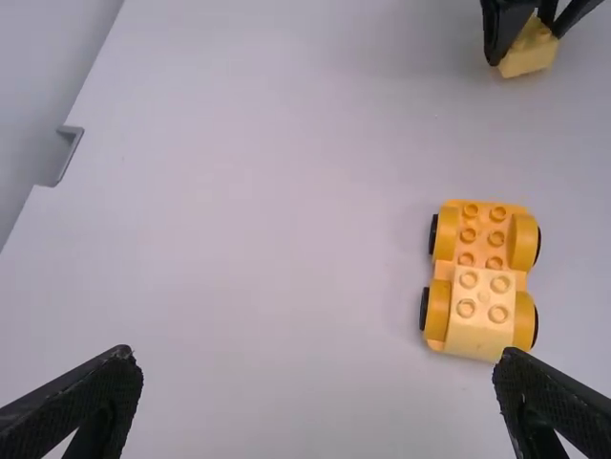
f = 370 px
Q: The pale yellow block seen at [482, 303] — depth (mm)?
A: 198 millimetres
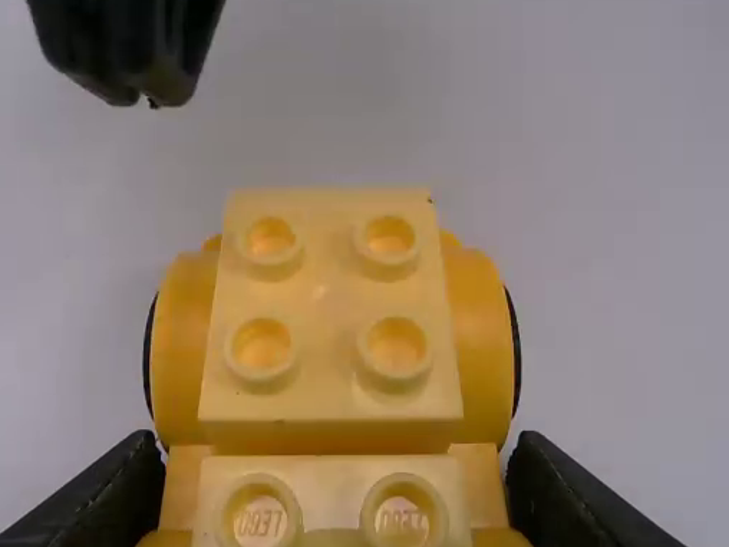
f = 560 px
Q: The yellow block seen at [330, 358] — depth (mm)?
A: 74 millimetres
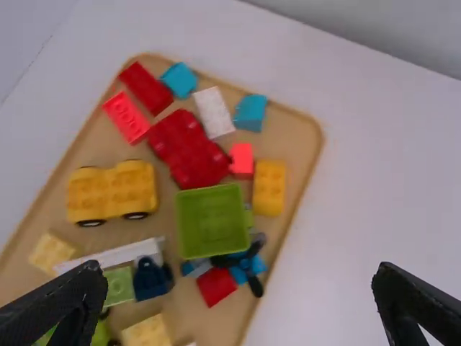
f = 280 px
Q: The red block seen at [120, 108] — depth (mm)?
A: 330 millimetres
